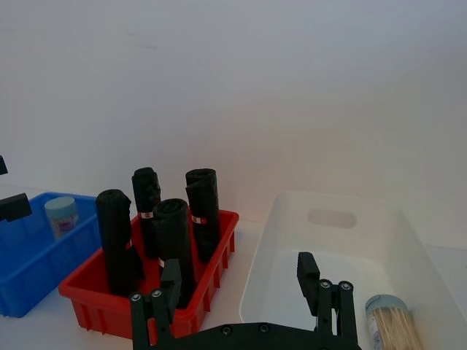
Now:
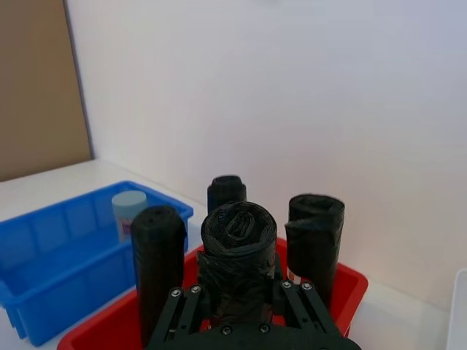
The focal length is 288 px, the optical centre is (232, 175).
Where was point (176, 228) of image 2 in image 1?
[124, 201]
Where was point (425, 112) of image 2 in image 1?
[252, 114]
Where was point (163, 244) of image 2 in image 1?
[119, 209]
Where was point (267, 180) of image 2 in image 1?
[166, 170]
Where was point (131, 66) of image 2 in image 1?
[24, 91]
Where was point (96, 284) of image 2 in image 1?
[56, 264]
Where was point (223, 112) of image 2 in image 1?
[124, 125]
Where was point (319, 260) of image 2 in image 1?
[208, 204]
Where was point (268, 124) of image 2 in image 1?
[161, 130]
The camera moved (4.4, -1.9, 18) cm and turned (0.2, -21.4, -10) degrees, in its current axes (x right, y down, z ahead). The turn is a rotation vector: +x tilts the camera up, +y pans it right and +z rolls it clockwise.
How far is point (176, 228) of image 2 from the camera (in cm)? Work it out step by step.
In image 1: (124, 201)
Lens distortion: small
Corrected for the turn = (124, 201) rotated by (-0.2, 21.4, 10) degrees = (233, 191)
Shift in x = 233 − 176 = 57 px
Pixels from centre = 233 − 232 = 1 px
Depth = (focal length × move right − pixels from centre × move ahead) ÷ shift = (288 × 4.4 − 1 × 18) ÷ 57 = (1267.2 − 18) ÷ 57 = 1249.2 ÷ 57 = 21.9 cm
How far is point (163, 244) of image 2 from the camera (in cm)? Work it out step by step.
In image 1: (119, 209)
Lens distortion: small
Corrected for the turn = (119, 209) rotated by (-0.2, 21.4, 10) degrees = (227, 198)
Shift in x = 227 − 163 = 64 px
Pixels from centre = 227 − 232 = -5 px
Depth = (focal length × move right − pixels from centre × move ahead) ÷ shift = (288 × 4.4 − (-5) × 18) ÷ 64 = (1267.2 − (-90)) ÷ 64 = 1357.2 ÷ 64 = 21.2 cm
